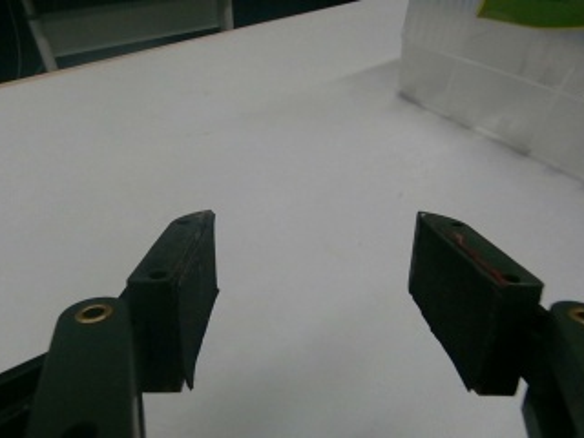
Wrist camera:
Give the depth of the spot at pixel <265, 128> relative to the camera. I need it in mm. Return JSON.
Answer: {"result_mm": 317}
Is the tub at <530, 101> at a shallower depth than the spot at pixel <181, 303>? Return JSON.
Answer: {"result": false}
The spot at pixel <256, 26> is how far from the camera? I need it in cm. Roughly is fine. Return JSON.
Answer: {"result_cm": 49}
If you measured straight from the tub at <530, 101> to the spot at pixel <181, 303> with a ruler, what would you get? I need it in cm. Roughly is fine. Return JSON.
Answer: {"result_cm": 30}
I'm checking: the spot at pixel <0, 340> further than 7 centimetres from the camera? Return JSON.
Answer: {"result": true}
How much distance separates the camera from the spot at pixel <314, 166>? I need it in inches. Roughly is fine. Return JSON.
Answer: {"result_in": 11}
